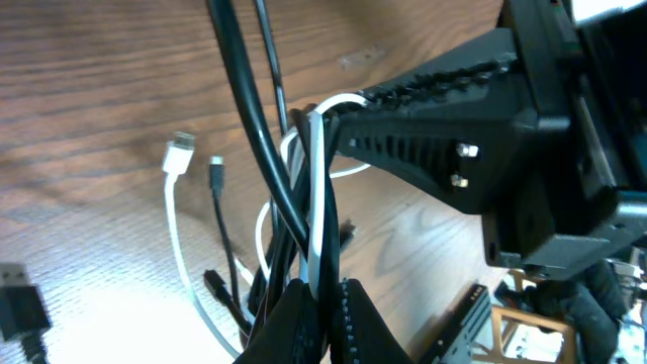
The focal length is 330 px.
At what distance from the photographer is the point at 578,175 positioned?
0.320 ft

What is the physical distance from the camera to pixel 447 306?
0.537 meters

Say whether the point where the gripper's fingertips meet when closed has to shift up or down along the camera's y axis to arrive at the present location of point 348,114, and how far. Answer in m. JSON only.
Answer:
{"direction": "up", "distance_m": 0.062}

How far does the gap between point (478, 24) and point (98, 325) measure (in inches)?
26.64

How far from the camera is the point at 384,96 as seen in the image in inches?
5.19

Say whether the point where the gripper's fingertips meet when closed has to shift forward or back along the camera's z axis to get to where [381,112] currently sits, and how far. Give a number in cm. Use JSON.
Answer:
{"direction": "forward", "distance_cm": 3.3}

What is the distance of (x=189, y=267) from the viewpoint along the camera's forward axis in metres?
0.267

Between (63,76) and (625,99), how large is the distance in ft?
0.942

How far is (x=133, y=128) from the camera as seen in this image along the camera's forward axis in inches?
9.41

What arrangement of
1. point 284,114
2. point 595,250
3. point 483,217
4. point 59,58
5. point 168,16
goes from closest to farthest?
point 595,250, point 483,217, point 59,58, point 168,16, point 284,114

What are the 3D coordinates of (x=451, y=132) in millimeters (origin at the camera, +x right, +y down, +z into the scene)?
(45, -18, 116)

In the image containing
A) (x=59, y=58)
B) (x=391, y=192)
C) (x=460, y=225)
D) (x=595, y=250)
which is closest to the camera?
(x=595, y=250)

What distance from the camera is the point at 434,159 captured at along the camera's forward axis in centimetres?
13.6

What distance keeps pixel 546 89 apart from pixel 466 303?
1.808 feet

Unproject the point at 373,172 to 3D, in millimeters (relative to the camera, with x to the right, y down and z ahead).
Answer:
(59, -12, 409)

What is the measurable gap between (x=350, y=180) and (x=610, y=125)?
0.295m

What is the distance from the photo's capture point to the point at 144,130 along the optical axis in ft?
0.797

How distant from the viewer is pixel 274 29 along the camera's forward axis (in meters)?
0.312

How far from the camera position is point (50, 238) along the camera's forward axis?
0.209 m

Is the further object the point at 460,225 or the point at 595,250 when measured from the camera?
the point at 460,225

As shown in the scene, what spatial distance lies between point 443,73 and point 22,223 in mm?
253

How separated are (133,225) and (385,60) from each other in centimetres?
33.9

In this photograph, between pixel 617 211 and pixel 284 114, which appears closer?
pixel 617 211

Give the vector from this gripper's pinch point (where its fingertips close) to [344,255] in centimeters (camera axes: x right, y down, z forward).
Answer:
(2.2, 5.0, 28.4)

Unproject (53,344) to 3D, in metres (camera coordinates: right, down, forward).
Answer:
(-0.178, 0.105, 0.212)

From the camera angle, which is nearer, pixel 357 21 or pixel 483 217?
pixel 483 217

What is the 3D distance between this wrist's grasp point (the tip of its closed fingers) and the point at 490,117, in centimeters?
7.7
